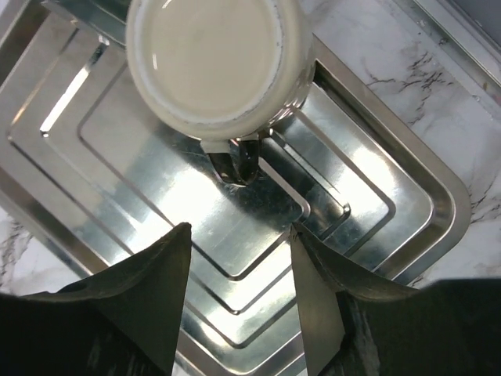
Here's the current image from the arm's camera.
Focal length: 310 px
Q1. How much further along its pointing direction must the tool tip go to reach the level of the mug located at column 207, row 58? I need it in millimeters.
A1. 49 mm

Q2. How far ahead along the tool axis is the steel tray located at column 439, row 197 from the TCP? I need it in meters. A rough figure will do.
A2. 0.05 m

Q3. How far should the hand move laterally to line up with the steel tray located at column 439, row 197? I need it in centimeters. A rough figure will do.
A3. right by 14 cm

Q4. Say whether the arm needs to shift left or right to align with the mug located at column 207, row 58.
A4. left

